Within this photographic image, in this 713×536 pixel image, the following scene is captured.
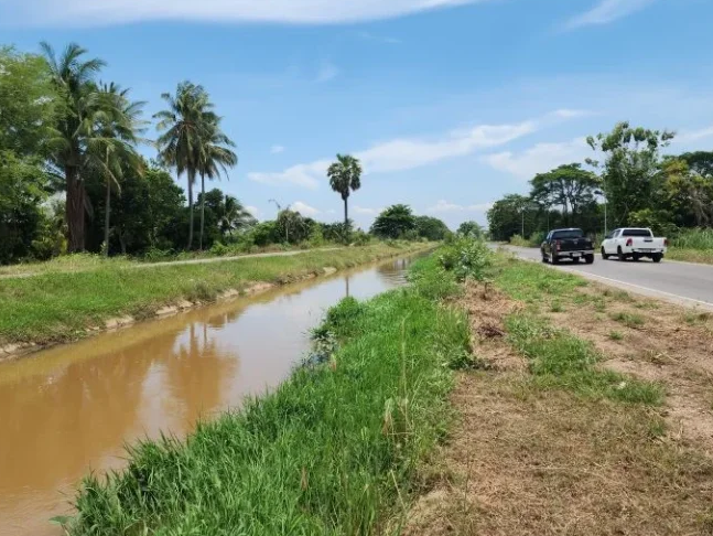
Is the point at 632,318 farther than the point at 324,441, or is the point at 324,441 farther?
the point at 632,318

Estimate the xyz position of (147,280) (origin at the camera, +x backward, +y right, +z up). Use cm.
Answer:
(-1918, -740, -45)

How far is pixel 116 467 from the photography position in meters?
5.79

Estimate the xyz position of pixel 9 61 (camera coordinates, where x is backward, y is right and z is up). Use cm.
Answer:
(-2618, -1708, 1016)

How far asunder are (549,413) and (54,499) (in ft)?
15.1

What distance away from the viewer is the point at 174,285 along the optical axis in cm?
1971

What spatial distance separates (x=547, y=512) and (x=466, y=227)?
4610 cm

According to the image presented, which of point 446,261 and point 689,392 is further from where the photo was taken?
point 446,261

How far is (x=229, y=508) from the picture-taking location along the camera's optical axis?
3.33 m

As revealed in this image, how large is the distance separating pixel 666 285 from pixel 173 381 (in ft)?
42.7

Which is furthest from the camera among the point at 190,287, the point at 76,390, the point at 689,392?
the point at 190,287

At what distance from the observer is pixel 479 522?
3383 millimetres

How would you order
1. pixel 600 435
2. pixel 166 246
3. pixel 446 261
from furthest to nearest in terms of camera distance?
pixel 166 246
pixel 446 261
pixel 600 435

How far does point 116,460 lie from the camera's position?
6.01 metres

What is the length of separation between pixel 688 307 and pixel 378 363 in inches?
283

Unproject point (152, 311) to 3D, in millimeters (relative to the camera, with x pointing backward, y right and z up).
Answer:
(-16742, -6276, -1337)

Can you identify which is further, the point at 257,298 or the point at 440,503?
the point at 257,298

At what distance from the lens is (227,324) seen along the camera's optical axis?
15814mm

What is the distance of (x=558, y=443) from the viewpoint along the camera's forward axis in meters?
4.38

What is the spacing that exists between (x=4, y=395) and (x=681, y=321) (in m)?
11.0

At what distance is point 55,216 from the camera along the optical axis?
129 feet

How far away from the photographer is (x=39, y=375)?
9.91 meters

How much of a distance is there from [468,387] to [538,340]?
2120 mm
